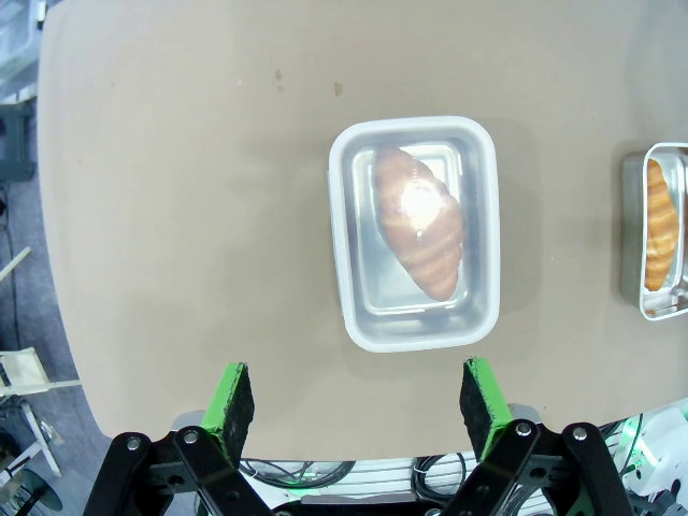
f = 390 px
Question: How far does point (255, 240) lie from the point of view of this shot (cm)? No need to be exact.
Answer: 37 cm.

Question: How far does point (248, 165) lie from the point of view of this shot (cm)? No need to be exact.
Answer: 36 cm.

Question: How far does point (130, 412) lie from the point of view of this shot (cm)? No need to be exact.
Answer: 44 cm.

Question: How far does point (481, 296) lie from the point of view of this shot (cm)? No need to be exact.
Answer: 35 cm.

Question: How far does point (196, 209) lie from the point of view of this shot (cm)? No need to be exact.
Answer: 37 cm.

